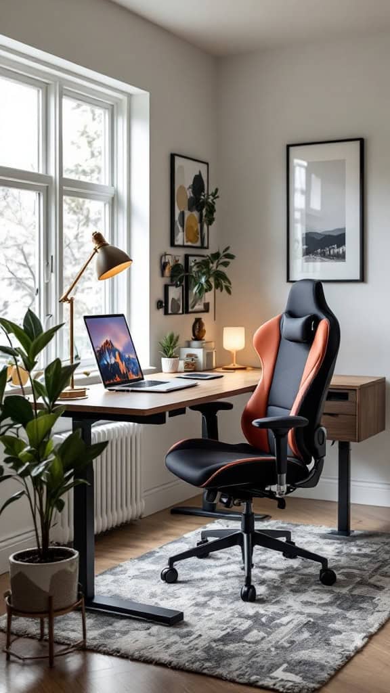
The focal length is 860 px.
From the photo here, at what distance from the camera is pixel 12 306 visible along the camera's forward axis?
398 centimetres

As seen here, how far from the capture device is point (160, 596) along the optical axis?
3.40 meters

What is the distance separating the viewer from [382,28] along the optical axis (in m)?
4.79

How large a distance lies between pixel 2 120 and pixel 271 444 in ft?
6.24

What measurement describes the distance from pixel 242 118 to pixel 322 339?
2.35m

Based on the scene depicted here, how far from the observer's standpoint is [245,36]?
4.95 m

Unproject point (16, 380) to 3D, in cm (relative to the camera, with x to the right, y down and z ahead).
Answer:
(-77, 15, 369)

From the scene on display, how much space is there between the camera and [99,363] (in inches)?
150

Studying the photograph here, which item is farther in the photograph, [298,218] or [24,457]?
[298,218]

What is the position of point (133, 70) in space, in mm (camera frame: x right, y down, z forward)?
(-328, -1462, 4551)

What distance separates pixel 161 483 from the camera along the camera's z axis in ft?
16.1

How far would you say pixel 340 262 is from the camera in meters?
5.03

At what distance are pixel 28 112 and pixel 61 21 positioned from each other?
436 millimetres

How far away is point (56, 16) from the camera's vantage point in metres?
3.93

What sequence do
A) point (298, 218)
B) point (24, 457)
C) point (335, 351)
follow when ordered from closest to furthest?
point (24, 457)
point (335, 351)
point (298, 218)

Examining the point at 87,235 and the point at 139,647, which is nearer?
the point at 139,647

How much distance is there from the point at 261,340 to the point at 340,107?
1838 millimetres

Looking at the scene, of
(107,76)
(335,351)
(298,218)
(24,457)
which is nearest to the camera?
(24,457)

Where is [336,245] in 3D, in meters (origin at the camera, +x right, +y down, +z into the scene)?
(0.83, -0.59, 5.03)

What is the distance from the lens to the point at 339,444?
4.37m

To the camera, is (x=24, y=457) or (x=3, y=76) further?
(x=3, y=76)

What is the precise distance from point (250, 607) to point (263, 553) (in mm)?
697

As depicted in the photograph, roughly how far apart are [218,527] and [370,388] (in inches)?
43.1
